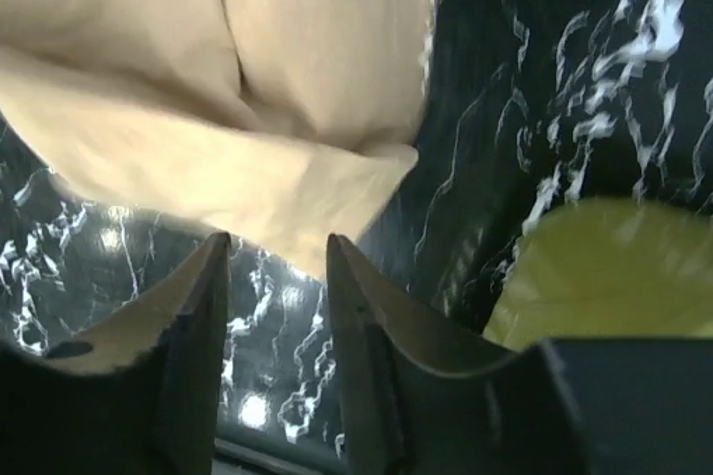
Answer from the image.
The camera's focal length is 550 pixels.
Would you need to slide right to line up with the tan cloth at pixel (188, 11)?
No
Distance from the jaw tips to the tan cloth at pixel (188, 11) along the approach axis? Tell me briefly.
Still 7 inches.
